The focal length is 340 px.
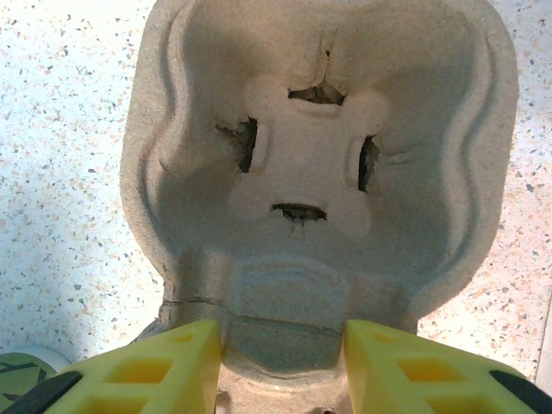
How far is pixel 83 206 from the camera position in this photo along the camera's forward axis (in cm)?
19.9

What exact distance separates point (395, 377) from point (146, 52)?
98 mm

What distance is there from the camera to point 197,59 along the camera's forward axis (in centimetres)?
9.7

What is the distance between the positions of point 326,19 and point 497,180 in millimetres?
68

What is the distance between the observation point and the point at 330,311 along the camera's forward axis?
9.0 cm

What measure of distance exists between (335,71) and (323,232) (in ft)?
0.187

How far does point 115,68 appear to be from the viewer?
197 millimetres

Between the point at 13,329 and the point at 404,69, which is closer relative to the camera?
the point at 404,69

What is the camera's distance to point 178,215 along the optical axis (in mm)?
97

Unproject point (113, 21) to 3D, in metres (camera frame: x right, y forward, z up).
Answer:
(-0.096, 0.196, 0.111)

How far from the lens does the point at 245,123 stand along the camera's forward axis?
125 mm

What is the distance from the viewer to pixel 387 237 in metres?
0.107

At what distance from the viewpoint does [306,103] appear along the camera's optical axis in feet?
0.428

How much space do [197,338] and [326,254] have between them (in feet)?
0.141

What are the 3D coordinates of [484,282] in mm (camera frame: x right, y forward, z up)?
(116, 187, -40)

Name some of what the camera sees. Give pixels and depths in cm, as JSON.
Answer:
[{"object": "pulp cup carrier", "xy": [319, 172], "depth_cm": 12.8}]

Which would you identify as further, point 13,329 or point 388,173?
point 13,329

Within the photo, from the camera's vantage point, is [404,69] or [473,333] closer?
[404,69]
